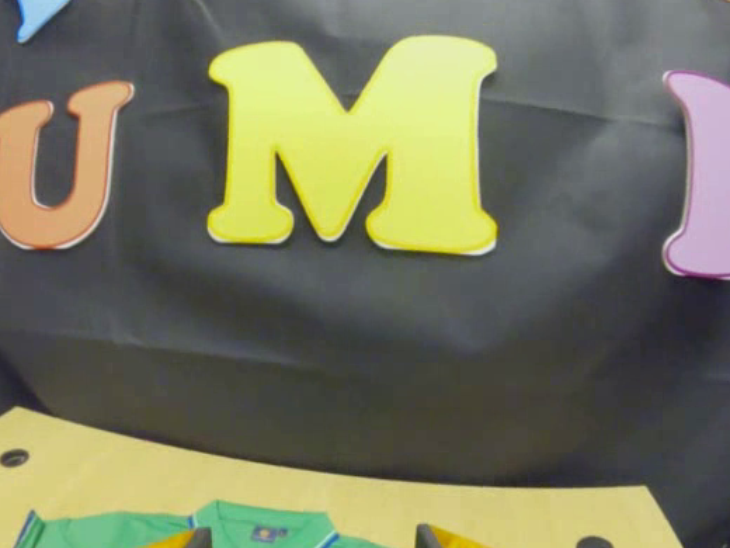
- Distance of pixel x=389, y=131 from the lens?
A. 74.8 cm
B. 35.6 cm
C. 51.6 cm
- C
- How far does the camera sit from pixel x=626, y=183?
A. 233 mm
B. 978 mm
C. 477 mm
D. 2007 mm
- C
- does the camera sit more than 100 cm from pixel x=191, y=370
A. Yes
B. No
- B
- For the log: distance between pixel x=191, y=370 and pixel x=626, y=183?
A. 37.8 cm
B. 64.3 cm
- B
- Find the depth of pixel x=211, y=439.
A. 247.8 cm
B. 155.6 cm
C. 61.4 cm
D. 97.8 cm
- C
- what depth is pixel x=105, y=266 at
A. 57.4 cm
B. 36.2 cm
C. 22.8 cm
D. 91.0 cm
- A
